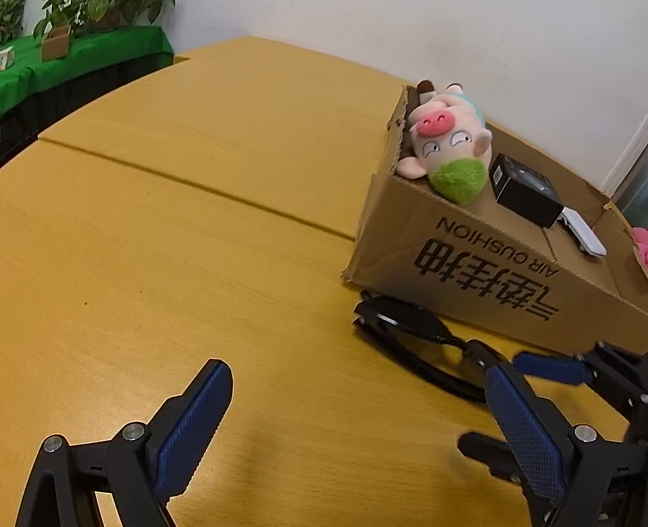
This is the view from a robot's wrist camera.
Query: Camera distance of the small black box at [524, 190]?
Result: 377mm
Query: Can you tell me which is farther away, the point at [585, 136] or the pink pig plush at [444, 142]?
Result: the point at [585, 136]
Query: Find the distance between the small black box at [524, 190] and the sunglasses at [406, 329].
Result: 314mm
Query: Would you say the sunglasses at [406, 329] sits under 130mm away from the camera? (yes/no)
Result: no
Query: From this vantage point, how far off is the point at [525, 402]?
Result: 77mm
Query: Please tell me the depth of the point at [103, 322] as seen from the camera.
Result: 168mm
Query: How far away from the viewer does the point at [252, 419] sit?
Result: 158mm
